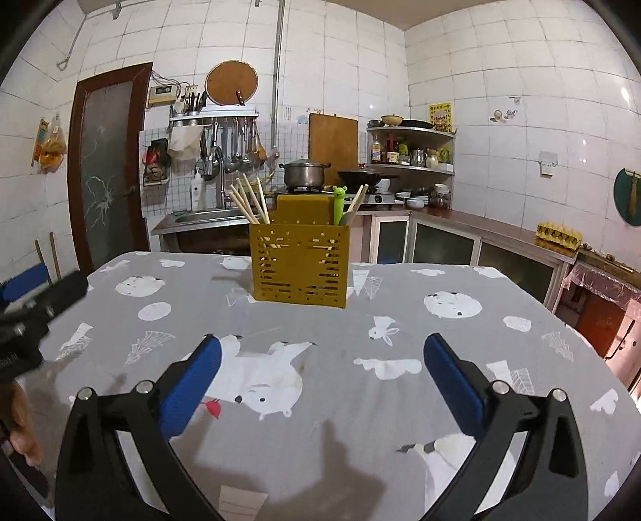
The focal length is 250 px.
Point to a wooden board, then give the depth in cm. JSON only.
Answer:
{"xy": [333, 138], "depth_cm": 175.3}

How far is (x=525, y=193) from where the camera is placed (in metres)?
1.226

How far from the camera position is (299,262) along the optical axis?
1.226 feet

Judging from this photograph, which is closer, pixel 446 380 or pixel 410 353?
pixel 446 380

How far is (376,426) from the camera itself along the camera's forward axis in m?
0.182

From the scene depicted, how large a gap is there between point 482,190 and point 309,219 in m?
1.757

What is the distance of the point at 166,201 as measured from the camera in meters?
1.385

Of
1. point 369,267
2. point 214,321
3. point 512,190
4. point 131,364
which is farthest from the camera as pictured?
point 512,190

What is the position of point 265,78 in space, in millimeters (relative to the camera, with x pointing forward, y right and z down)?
(1386, -404, -1330)

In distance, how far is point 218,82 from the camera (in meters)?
1.237

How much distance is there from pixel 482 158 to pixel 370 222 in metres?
1.096

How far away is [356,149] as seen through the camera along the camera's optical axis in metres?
1.869

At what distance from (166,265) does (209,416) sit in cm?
45.1

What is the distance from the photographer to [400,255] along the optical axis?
1.664 metres

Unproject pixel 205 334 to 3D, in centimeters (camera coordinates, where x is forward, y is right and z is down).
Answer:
(30.4, -16.0, 9.8)

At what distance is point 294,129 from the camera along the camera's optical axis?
161.8cm

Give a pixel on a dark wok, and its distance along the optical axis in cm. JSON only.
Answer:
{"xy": [366, 175], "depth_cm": 150.8}

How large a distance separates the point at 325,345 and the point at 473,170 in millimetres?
1946

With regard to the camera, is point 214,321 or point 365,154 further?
point 365,154

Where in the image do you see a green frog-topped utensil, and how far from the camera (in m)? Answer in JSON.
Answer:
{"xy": [339, 204], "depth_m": 0.402}
